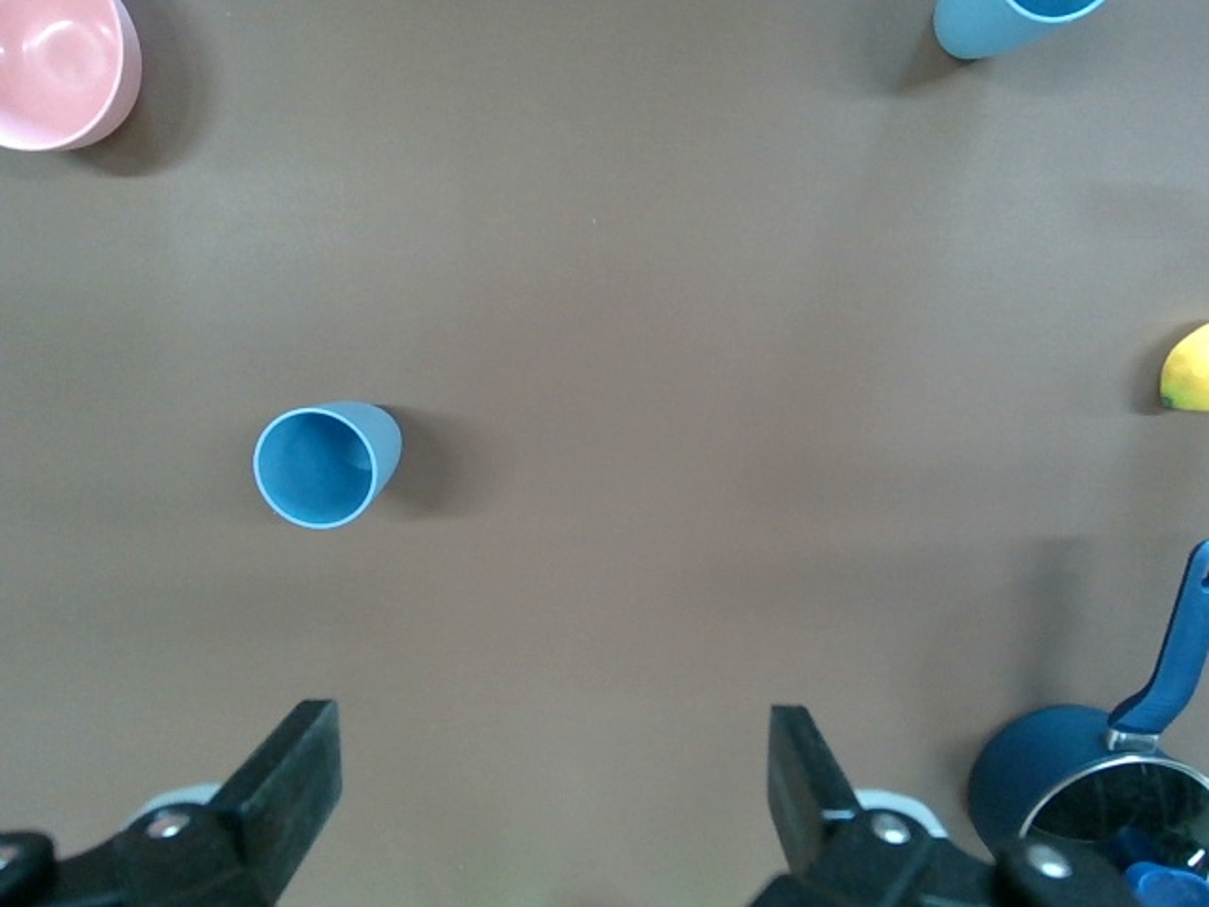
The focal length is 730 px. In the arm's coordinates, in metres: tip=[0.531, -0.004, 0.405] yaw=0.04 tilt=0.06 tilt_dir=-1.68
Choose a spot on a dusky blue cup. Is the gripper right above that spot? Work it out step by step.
Dusky blue cup: pixel (323, 465)
Where the gripper would land: (594, 442)
Gap right in the picture ≈ -0.196 m
Gap up in the picture ≈ -0.008 m
Picture right, in the arm's axes = (cos(yaw), sin(yaw)) = (cos(0.04), sin(0.04)) = (0.999, 0.040)
Picture up, in the arm's axes = (-sin(yaw), cos(yaw)) = (-0.040, 0.999)
Move = gap right × picture right + gap up × picture up = -0.196 × (0.999, 0.040) + (-0.008) × (-0.040, 0.999) = (-0.195, -0.016) m
New position = tip + move = (0.531, -0.004) + (-0.195, -0.016) = (0.336, -0.020) m
Length of the move = √((-0.195)² + (-0.016)²) = 0.196 m
Lined up (within 0.02 m)? 0.196 ≥ 0.02, so no
